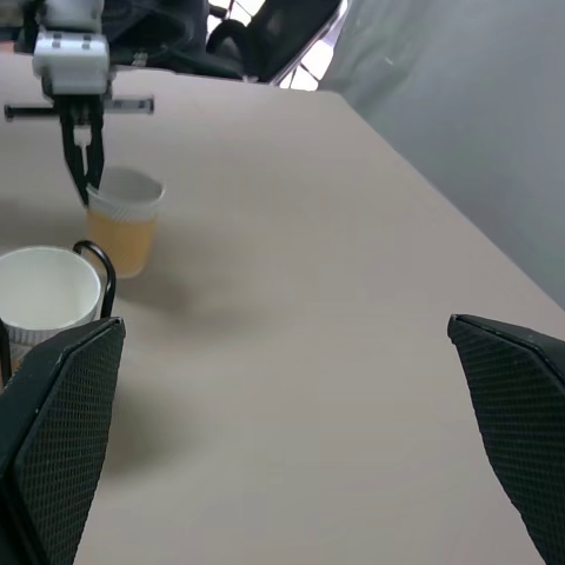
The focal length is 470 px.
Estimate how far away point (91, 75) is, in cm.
34.8
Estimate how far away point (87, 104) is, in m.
0.37
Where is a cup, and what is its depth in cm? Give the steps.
Location: (121, 212)
Edges: (87, 214), (155, 230)
Span in pixels = sqrt((155 - 87)^2 + (230 - 214)^2) = 70 px
Physical span: about 6.1 cm
Distance from the camera = focal length * physical span / span in pixels = 470 * 6.1 / 70 = 41.0 cm
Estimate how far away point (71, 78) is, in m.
0.35
